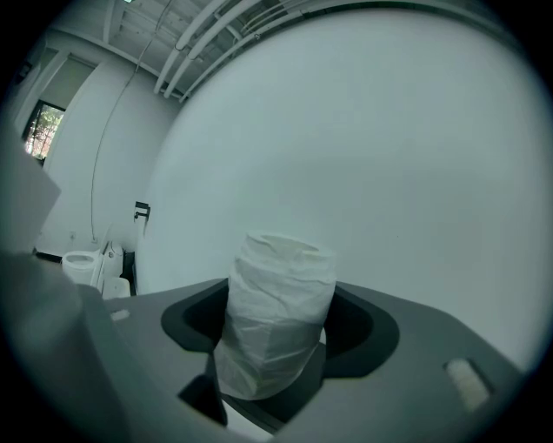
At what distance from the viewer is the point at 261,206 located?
0.564 feet

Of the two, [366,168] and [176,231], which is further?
[176,231]

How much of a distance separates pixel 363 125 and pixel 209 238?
28.4cm

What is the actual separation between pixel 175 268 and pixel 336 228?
40.3 cm

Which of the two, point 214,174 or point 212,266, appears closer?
point 212,266

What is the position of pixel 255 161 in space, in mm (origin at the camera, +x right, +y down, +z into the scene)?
(-34, -95, 195)

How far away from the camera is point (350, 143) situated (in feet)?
0.40

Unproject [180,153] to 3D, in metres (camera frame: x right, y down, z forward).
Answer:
(-0.441, -0.310, 0.485)

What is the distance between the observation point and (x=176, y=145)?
0.60 meters

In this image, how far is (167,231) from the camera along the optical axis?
379 mm

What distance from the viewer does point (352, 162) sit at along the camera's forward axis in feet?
0.39

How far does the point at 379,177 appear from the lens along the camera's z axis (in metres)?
0.10

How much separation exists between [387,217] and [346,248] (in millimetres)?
47

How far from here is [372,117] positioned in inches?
4.33

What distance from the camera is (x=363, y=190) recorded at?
0.363ft

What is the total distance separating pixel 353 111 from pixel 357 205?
0.418 ft

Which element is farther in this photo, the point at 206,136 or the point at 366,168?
the point at 206,136
